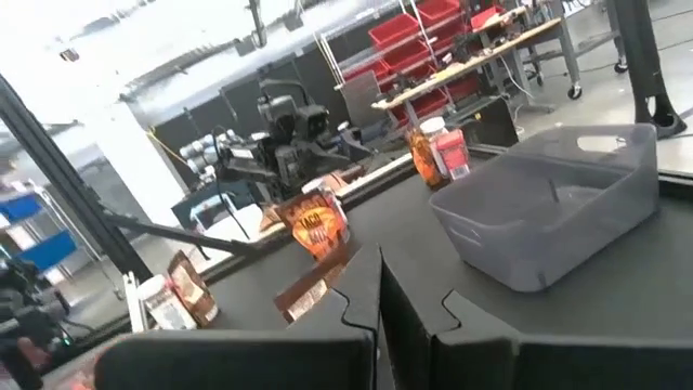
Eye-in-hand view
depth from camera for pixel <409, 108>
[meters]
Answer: 4.14
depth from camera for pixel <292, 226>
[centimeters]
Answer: 59
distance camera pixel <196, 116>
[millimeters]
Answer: 4144
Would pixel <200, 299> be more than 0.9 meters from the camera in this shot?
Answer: no
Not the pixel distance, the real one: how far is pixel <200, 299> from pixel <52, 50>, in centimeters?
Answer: 464
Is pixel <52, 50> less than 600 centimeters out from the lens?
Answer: yes
